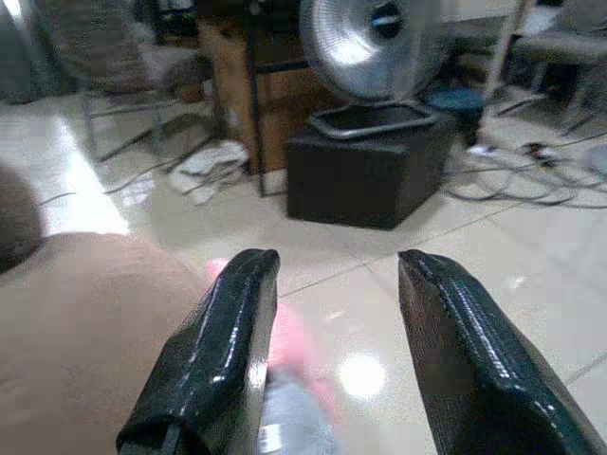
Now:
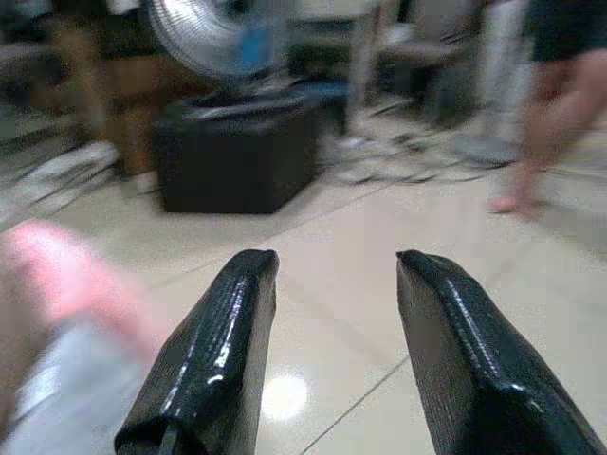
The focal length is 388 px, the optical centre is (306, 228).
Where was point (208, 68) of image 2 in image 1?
[350, 89]
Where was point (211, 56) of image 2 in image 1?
[355, 77]
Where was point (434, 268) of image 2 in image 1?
on the gripper
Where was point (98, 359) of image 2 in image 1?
[301, 416]
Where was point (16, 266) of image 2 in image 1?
hidden
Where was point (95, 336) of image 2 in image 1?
[294, 392]
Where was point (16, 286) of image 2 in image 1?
hidden
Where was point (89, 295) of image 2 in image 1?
[279, 344]
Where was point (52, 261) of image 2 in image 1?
hidden
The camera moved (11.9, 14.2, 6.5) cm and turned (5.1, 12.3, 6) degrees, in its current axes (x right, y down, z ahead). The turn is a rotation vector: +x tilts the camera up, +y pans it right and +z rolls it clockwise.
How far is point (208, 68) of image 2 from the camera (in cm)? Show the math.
In image 1: (350, 89)
Lens distortion: small
With the camera's turn undone = (350, 89) rotated by (-5.1, -12.3, -6) degrees = (254, 127)
Parallax in y = 127 - 68 = 59 px
Pixels from centre = 127 - 228 = -101 px
Depth = (focal length * move down - pixels from centre * move ahead) / parallax = (388 * 14.2 - (-101) * 6.5) / 59 = (5509.6 - (-656.5)) / 59 = 6166.1 / 59 = 104.5 cm
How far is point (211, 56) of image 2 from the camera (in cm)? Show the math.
In image 1: (355, 77)
Lens distortion: small
With the camera's turn undone = (355, 77) rotated by (-5.1, -12.3, -6) degrees = (257, 116)
Parallax in y = 116 - 56 = 60 px
Pixels from centre = 116 - 228 = -112 px
Depth = (focal length * move down - pixels from centre * move ahead) / parallax = (388 * 14.2 - (-112) * 6.5) / 60 = (5509.6 - (-728)) / 60 = 6237.6 / 60 = 104.0 cm
